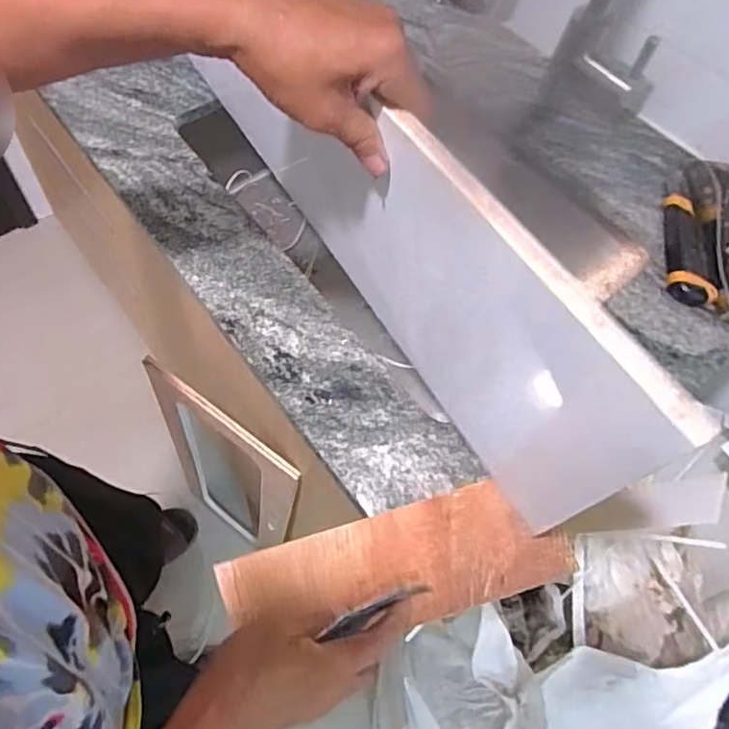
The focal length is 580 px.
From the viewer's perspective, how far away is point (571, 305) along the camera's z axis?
0.928 ft

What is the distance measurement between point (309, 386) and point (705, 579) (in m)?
0.56

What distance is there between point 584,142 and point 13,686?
0.75 metres

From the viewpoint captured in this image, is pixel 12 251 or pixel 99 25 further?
pixel 12 251

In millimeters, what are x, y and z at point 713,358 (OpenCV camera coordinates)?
(328, -12, 622)

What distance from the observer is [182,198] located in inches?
23.82

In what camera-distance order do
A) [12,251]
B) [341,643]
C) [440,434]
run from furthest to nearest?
[12,251], [440,434], [341,643]

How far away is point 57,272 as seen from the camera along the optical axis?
1.51 meters

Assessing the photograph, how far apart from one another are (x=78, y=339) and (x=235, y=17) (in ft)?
4.65

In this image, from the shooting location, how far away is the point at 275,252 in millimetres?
596

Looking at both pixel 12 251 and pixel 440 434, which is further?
pixel 12 251

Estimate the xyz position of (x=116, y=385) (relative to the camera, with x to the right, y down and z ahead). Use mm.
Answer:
(-657, 53, 1481)

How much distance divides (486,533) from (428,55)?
1.982 ft

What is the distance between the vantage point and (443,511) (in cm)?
49.6

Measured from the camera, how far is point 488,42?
780 mm

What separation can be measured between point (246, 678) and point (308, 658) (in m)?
0.04

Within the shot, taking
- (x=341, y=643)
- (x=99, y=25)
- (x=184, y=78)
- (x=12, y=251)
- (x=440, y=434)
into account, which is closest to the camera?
(x=99, y=25)

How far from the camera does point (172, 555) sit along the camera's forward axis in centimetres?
123.1

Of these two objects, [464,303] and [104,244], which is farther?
[104,244]

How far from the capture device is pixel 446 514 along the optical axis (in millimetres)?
495

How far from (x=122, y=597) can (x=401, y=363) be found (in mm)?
457

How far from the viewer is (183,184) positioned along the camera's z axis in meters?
0.61

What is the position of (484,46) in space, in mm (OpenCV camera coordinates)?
(161, -436, 778)
